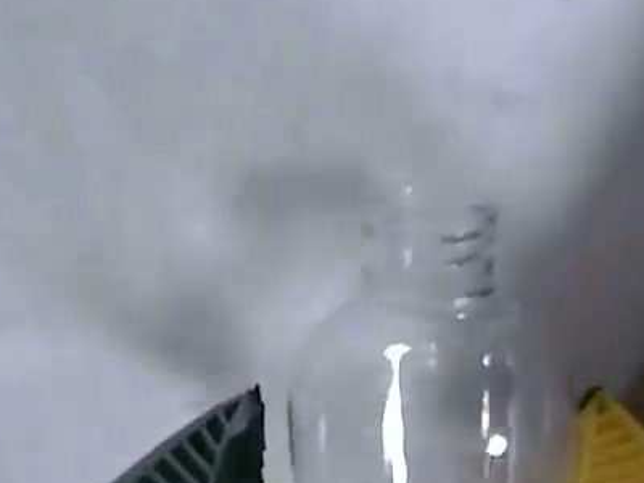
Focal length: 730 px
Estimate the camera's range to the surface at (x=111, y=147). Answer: 4.7 in
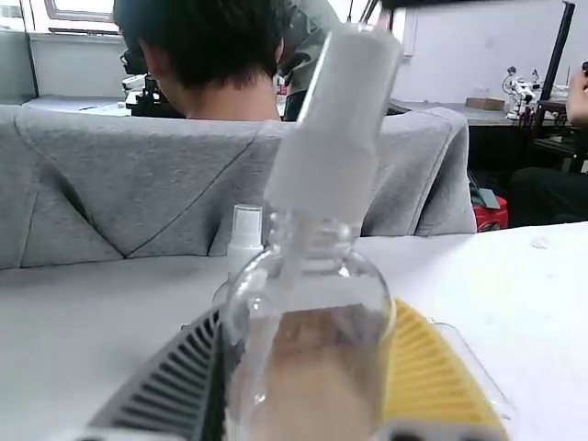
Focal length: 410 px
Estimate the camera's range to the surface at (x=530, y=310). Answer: 16.7 in
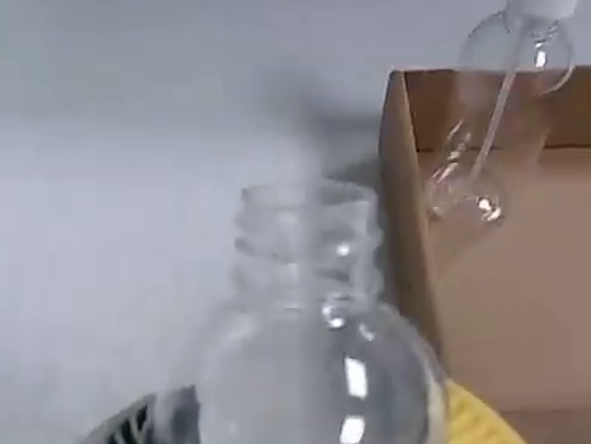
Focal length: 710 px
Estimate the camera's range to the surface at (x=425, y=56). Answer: 15.6 in
